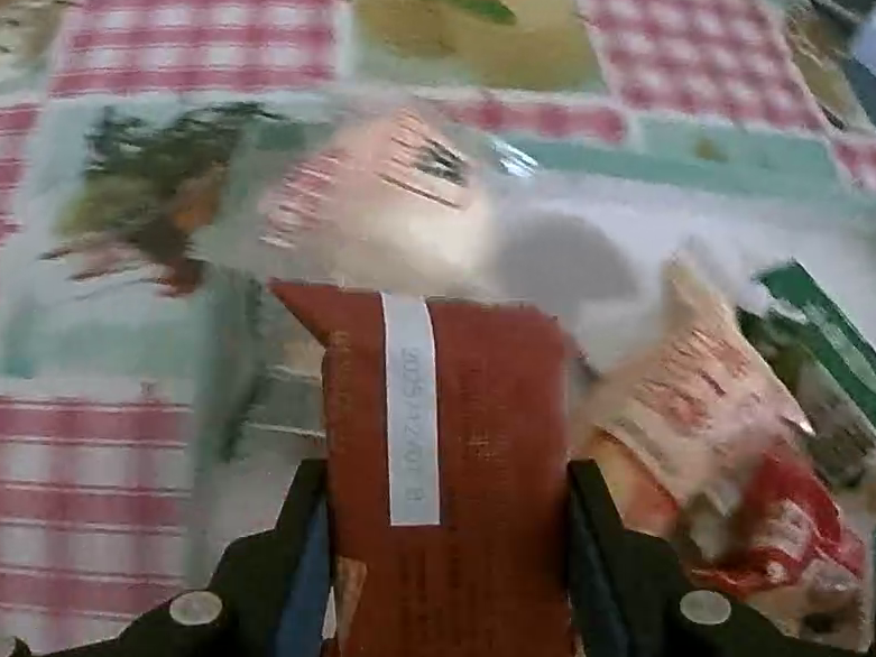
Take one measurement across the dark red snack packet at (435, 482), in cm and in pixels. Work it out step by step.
Physical size ≈ 3.6 cm
Opposite edges: (329, 485), (564, 480)
Apparent size = √((564 − 329)² + (485 − 480)²) = 235 px
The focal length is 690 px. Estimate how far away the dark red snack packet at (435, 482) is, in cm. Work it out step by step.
Depth = focal length × physical size ÷ apparent size = 690 × 3.6 ÷ 235 = 10.6 cm
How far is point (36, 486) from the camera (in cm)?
18.0
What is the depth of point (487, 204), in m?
0.184
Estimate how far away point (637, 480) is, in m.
0.160
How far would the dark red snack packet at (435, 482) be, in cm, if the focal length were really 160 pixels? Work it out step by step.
Depth = focal length × physical size ÷ apparent size = 160 × 3.6 ÷ 235 = 2.5 cm
